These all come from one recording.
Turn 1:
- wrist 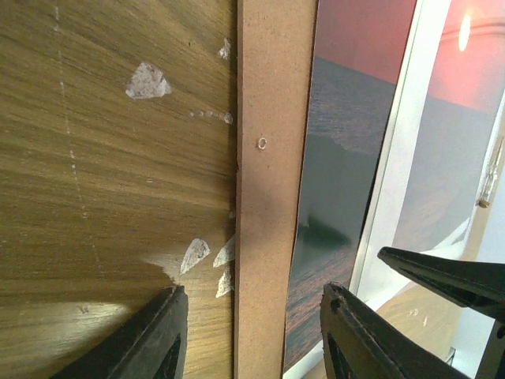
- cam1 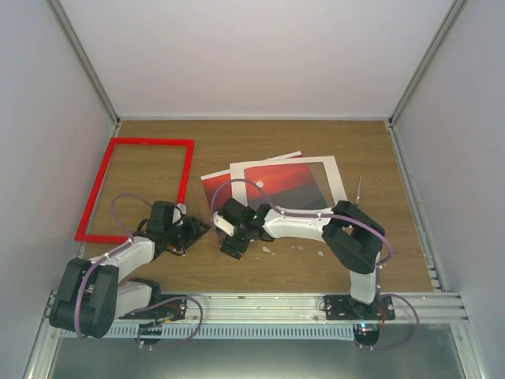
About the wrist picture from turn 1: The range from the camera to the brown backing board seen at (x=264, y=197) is 112 millimeters.
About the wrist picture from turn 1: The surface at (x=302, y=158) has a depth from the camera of 124 millimeters.
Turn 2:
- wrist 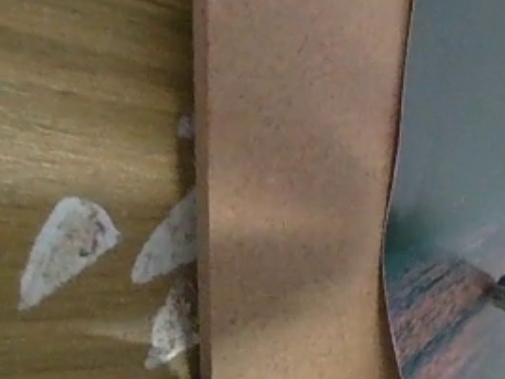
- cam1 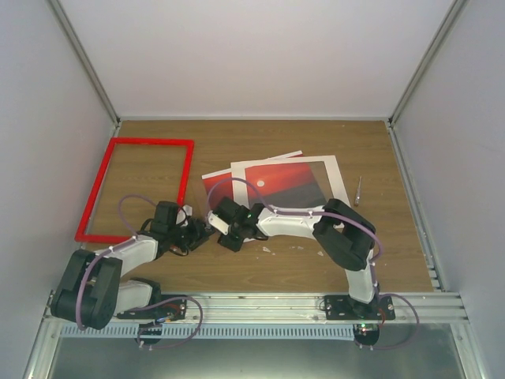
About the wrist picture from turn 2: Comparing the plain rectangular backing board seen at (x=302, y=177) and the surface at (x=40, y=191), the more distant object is the plain rectangular backing board seen at (x=302, y=177).
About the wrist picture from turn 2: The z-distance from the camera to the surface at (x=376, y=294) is 118 millimeters.
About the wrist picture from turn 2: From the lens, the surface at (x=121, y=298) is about 87 millimeters away.
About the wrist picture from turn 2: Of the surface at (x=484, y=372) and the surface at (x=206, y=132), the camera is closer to the surface at (x=206, y=132).
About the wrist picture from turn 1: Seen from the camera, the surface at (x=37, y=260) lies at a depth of 67 millimeters.
